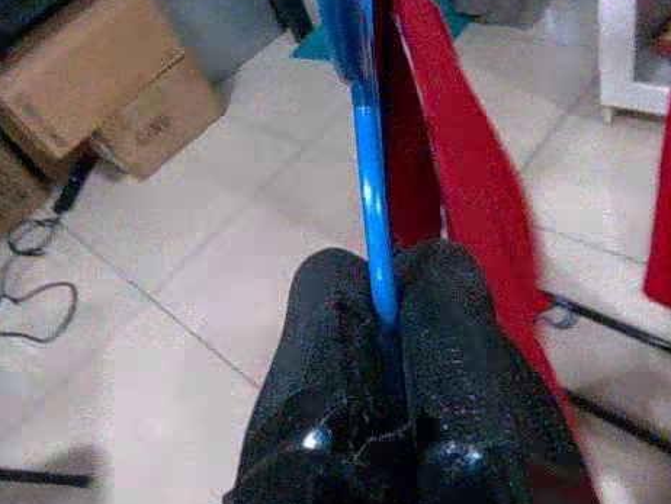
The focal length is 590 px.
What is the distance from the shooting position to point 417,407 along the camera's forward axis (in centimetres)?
6.4

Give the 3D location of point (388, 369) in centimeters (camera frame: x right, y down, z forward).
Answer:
(0.7, 1.5, 7.5)

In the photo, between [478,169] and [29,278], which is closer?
[478,169]

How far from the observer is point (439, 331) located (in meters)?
0.070

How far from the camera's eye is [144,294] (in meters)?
1.340

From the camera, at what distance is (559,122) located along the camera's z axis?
121.0cm

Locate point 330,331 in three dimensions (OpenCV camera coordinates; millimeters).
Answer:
(-1, 10, 73)

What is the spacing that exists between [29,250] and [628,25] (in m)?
1.530

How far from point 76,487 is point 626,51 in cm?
127.2

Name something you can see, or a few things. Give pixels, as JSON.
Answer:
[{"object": "blue hanger", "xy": [368, 160]}]

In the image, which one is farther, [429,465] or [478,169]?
[478,169]

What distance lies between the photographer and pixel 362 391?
0.222 feet

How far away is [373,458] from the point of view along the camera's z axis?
0.207 ft

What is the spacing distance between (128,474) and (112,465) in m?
0.046

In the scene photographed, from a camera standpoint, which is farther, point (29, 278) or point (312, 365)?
point (29, 278)

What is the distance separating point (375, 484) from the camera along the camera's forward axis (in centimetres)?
6.2

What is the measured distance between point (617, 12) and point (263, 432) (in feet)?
3.638

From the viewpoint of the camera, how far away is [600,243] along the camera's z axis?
1.004 meters
